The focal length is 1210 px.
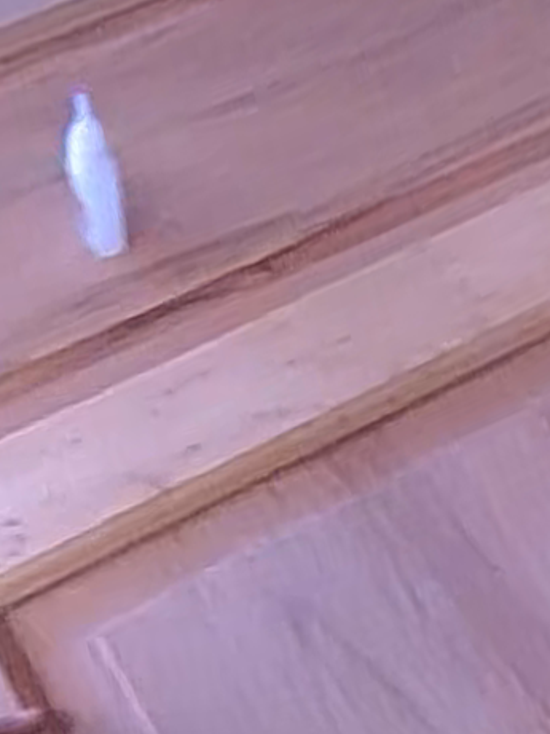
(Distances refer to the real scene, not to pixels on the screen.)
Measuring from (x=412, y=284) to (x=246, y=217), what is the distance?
8.9 cm

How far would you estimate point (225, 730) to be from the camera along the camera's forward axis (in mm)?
438

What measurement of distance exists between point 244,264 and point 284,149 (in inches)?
3.15

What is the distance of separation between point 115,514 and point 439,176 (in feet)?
0.818

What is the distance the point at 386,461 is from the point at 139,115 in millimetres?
239

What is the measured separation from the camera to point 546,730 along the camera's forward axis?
1.442 feet

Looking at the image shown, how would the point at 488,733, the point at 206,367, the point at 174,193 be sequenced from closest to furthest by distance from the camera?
the point at 488,733
the point at 206,367
the point at 174,193

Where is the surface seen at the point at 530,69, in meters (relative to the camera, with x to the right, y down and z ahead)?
(0.131, -0.152, 0.669)

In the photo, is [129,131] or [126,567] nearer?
[126,567]

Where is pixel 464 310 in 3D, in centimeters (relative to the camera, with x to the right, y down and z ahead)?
(8.4, -2.4, 55.6)

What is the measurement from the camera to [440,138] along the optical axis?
2.092 feet

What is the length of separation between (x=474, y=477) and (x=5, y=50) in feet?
1.152

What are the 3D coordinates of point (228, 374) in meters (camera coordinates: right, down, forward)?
(-0.020, 0.003, 0.531)

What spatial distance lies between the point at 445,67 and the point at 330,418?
244 millimetres

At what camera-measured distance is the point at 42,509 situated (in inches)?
19.11

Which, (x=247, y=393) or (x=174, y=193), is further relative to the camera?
(x=174, y=193)

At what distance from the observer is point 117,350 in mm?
546

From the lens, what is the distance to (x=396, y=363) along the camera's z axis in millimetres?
538

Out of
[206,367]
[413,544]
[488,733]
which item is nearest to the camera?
[488,733]

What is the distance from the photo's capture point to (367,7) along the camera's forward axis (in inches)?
27.51

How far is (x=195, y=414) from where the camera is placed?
0.513 m

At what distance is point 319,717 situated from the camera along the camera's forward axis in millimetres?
444

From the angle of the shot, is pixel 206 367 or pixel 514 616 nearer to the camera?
pixel 514 616
